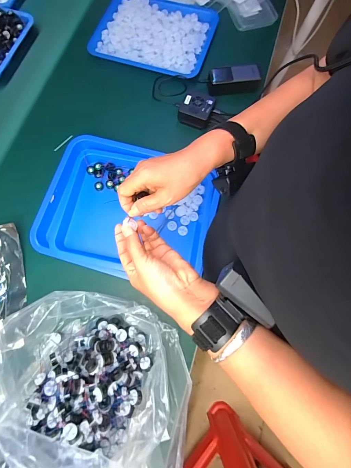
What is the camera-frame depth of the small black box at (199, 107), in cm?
69.7
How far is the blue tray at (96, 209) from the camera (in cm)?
62.5
